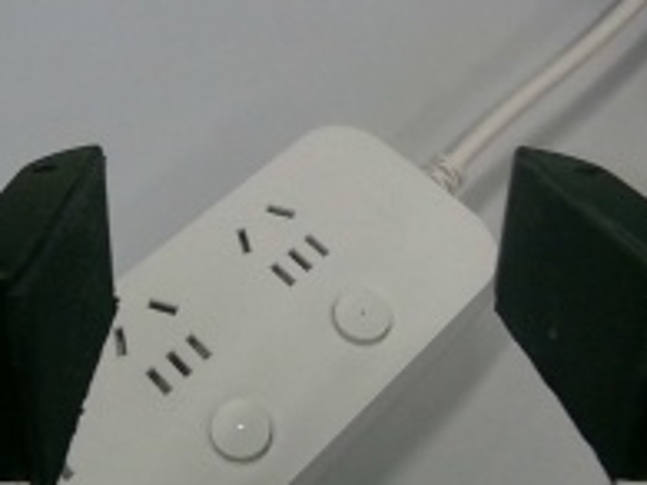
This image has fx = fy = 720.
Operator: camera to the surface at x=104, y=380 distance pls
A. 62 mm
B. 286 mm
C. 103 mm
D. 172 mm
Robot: D. 172 mm
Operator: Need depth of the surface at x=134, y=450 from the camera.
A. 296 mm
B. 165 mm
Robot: B. 165 mm
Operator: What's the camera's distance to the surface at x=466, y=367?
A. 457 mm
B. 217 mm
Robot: B. 217 mm
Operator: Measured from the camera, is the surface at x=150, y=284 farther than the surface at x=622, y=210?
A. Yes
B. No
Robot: A. Yes
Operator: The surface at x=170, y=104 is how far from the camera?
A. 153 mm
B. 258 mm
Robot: B. 258 mm
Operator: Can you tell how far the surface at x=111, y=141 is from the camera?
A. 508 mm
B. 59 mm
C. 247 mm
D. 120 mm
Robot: C. 247 mm
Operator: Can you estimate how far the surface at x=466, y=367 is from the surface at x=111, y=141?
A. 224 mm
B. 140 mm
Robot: B. 140 mm
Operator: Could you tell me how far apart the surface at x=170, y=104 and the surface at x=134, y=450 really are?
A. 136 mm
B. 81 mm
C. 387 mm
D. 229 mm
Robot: A. 136 mm
